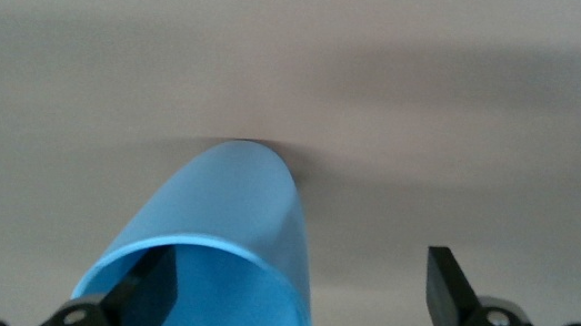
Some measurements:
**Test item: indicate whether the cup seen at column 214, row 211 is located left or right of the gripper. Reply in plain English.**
Left!

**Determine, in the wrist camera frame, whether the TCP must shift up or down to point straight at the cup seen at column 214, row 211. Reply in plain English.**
The gripper should go up.

